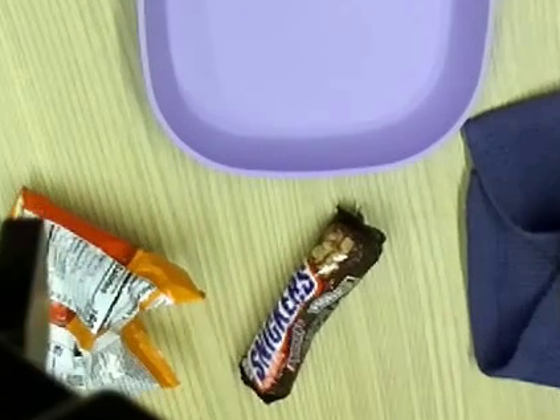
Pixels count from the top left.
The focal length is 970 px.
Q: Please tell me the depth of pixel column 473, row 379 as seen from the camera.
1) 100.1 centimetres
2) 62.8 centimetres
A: 2
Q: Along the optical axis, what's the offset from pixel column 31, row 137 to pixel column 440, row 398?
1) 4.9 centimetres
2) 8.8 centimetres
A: 2
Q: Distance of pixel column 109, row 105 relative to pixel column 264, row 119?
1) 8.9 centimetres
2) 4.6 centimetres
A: 1
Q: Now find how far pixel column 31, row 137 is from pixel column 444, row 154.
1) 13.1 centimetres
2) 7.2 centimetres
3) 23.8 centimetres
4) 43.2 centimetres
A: 3
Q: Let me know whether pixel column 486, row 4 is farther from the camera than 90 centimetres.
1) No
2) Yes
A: 1
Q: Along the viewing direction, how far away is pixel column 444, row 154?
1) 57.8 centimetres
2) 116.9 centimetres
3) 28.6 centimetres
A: 1
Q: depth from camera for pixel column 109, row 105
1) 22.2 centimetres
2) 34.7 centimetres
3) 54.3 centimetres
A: 3
